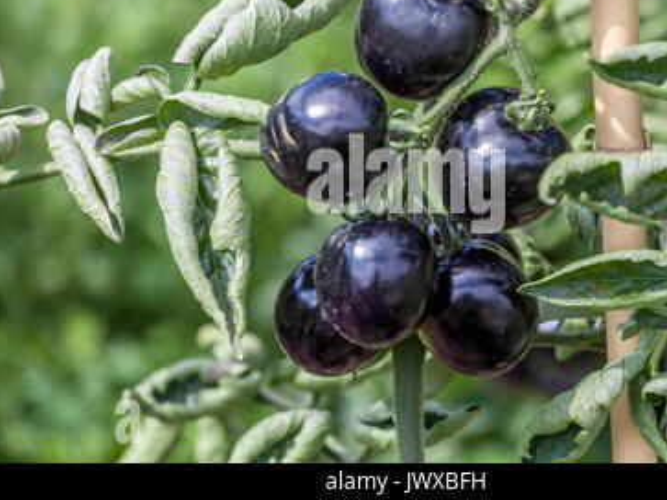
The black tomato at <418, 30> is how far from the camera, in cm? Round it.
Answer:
51cm
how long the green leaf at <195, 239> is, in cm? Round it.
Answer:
8cm
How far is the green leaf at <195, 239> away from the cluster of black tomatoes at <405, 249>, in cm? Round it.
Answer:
7cm
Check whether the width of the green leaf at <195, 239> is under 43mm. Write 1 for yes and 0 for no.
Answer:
1
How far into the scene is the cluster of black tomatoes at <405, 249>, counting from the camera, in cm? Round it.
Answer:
52cm
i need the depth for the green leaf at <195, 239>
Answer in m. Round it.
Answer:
0.52m
